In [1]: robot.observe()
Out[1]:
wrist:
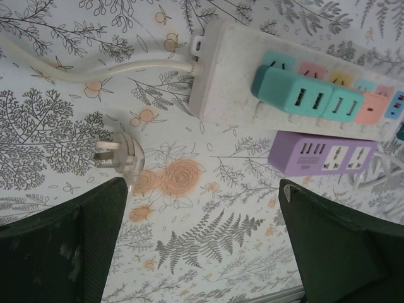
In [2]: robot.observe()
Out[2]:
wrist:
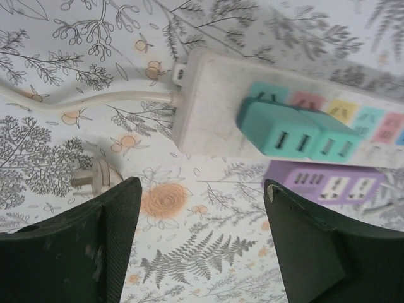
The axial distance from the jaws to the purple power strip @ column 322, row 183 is 0.069 metres.
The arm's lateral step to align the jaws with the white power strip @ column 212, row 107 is 0.007 metres right.
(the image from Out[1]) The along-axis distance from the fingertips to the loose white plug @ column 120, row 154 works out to 0.042 metres.
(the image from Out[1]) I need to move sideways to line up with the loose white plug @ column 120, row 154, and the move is 0.065 metres left.
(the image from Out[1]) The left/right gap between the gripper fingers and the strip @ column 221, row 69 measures 0.014 metres right.
